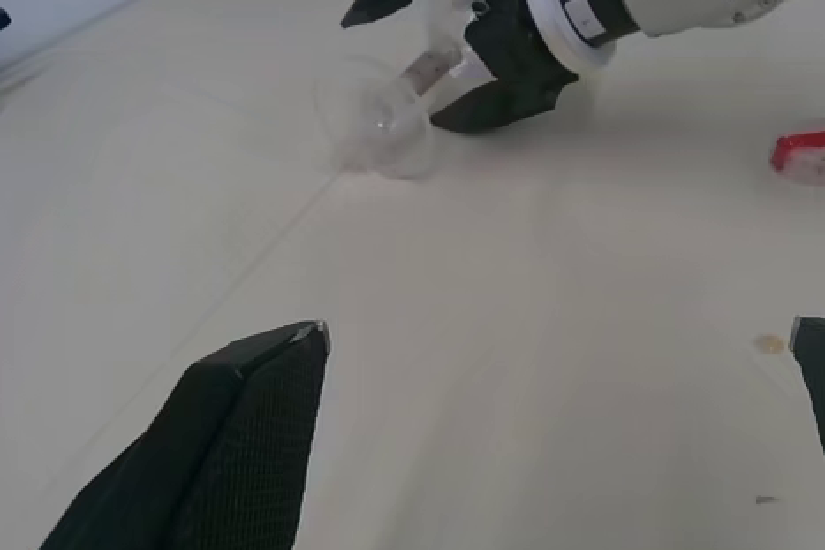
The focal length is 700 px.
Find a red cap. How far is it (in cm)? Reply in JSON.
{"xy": [820, 151], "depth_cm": 28.5}
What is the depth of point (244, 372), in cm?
7.6
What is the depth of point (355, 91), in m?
0.319
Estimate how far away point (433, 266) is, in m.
0.290
